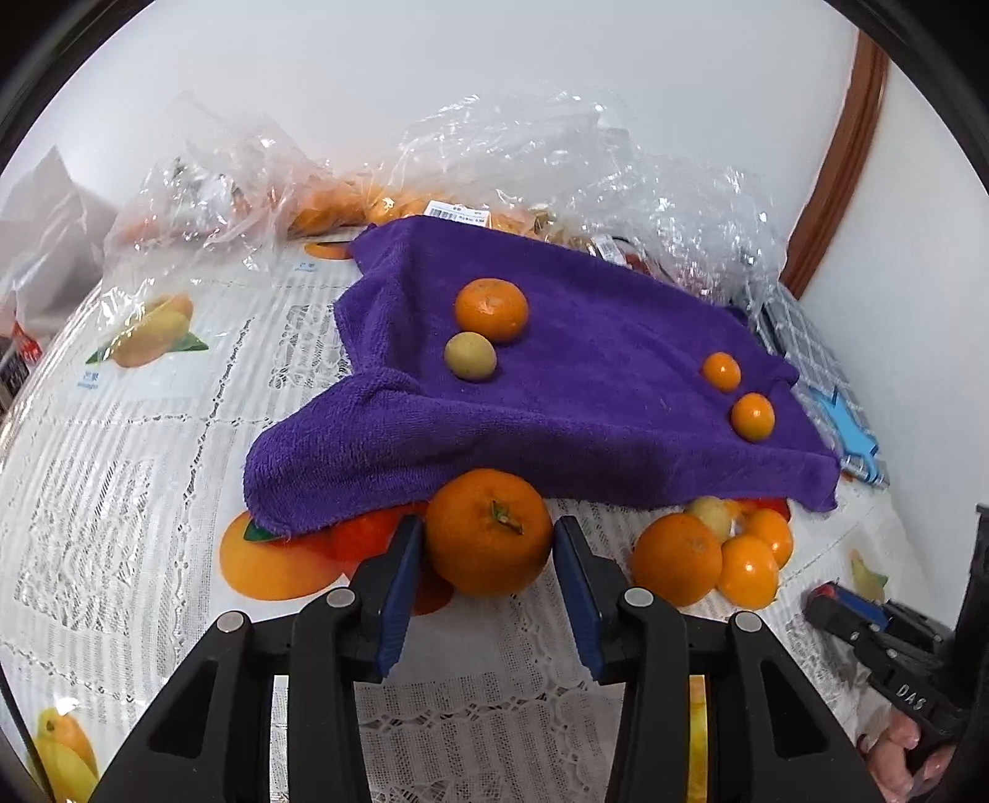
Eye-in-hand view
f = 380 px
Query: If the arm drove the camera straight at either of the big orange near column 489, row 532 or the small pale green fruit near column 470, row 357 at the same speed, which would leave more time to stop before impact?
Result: The small pale green fruit
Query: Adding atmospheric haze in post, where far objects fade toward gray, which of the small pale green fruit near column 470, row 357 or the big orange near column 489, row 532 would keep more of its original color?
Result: The big orange
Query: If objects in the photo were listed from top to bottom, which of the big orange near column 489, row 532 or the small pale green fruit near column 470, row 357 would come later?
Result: The big orange
